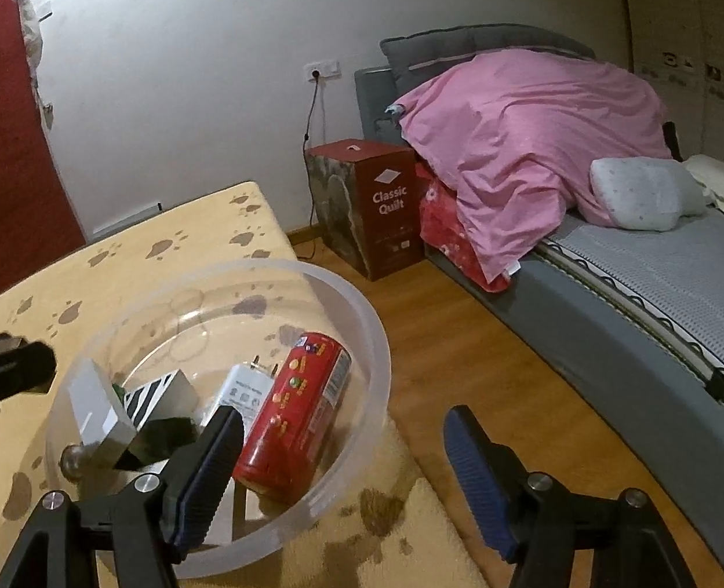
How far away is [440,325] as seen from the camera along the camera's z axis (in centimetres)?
123.6

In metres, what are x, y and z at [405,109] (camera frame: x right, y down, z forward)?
(0.197, -0.812, 1.422)

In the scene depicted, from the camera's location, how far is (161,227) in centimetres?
45.6

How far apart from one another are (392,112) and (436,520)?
159.8 cm

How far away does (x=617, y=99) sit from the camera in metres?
1.105

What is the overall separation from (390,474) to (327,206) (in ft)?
5.091

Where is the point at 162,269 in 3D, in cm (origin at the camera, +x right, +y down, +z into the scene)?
(-22.0, -3.0, 35.3)

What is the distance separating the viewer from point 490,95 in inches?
40.12

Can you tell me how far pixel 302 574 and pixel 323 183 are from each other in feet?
5.165

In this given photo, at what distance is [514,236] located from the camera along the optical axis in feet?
3.276

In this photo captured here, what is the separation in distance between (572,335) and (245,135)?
5.195 feet

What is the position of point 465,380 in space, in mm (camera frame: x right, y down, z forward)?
(315, 257, 1028)

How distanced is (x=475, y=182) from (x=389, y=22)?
1157mm

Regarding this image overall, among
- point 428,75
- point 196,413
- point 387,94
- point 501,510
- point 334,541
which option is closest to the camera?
point 501,510

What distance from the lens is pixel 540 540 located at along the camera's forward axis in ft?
0.172

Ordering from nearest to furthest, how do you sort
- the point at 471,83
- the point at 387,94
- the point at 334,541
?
1. the point at 334,541
2. the point at 471,83
3. the point at 387,94

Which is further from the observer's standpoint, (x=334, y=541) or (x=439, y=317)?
(x=439, y=317)

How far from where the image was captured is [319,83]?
1544mm

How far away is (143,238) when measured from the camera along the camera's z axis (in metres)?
0.438

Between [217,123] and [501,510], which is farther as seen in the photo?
[217,123]

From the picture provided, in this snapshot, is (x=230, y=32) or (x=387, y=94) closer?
(x=230, y=32)

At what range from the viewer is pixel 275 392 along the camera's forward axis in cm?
16.6

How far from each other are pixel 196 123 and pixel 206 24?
1.663 ft
